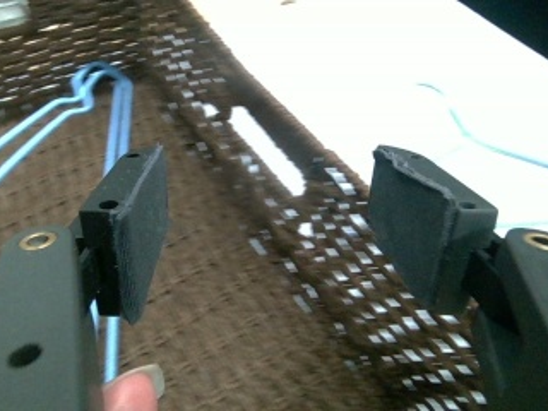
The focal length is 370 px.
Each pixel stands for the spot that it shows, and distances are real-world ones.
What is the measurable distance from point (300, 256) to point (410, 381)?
9.4 cm

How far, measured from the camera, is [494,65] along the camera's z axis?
52.1 cm

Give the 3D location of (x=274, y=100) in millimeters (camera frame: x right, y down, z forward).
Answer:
(0, -62, 218)

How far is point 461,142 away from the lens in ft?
1.356

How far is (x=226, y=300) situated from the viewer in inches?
9.97

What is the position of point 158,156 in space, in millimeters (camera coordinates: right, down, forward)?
(-33, -14, 102)

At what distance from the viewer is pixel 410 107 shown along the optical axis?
43.0cm

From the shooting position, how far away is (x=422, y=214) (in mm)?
93

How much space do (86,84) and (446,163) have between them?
347mm

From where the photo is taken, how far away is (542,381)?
0.192 ft

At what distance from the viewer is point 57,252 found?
68 millimetres

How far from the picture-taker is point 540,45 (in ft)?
1.993

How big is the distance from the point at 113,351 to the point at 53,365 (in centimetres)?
19.5

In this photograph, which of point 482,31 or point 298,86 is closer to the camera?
point 298,86

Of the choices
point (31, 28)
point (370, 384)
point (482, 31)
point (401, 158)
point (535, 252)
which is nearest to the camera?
point (535, 252)

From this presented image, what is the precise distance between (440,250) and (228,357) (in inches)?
7.18

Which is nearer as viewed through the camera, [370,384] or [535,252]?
[535,252]

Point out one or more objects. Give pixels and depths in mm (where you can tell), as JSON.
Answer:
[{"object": "hangers", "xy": [115, 112]}, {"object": "basket wall", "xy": [310, 257], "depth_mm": 239}]
